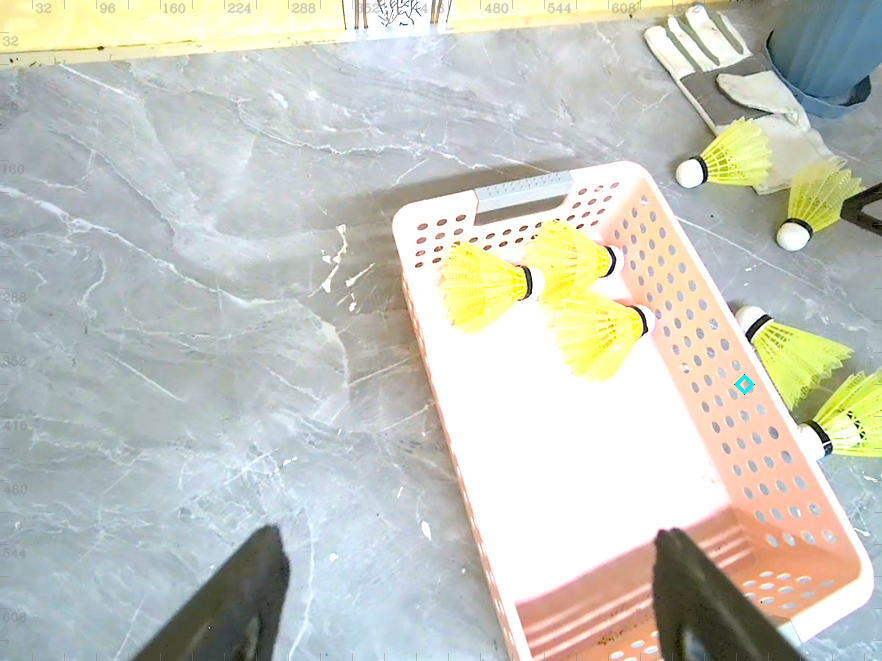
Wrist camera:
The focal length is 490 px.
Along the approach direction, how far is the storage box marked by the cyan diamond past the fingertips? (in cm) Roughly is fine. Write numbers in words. Twenty-one centimetres.
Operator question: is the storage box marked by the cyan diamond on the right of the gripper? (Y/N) Y.
